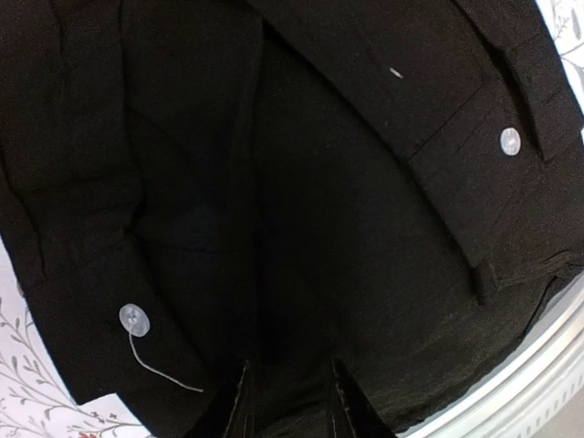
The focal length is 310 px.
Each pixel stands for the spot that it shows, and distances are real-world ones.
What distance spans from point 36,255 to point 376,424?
12.6 centimetres

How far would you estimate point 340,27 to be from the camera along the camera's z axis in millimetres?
90

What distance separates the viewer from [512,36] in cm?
9.8

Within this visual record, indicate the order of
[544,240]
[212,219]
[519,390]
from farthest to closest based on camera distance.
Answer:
[519,390]
[544,240]
[212,219]

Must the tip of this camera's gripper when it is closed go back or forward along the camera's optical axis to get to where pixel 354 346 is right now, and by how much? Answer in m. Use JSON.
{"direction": "forward", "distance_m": 0.021}

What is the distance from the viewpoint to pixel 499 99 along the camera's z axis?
102 mm

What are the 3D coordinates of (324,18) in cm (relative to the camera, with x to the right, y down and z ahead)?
(1.2, -6.5, 8.9)

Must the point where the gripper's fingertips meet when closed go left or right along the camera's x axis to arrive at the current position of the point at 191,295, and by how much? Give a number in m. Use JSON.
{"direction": "left", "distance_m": 0.031}

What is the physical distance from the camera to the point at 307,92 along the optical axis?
95 mm

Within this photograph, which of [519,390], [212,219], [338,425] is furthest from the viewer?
[519,390]

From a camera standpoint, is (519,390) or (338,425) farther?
(519,390)

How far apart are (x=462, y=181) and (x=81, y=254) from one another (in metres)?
0.141

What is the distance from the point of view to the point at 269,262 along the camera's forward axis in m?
0.104

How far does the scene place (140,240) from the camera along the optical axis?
0.301 feet

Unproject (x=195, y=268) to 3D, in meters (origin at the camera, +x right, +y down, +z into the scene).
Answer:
(-0.029, 0.017, 0.092)

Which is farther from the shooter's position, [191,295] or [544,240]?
[544,240]

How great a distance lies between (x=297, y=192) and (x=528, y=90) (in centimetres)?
11.3

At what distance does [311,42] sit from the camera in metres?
0.090

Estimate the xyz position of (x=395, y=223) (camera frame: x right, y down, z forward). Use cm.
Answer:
(3.8, 0.3, 10.7)

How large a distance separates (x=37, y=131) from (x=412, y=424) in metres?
0.213

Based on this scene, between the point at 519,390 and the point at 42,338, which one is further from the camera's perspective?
the point at 519,390

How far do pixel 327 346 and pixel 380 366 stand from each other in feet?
0.093

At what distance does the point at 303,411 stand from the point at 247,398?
0.044 meters

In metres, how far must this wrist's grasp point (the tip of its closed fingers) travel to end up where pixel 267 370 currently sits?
0.017

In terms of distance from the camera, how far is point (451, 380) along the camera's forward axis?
12.5 cm

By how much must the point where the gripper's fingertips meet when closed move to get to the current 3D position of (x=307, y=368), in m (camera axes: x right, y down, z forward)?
(0.007, 0.007, 0.017)

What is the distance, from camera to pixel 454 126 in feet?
0.333
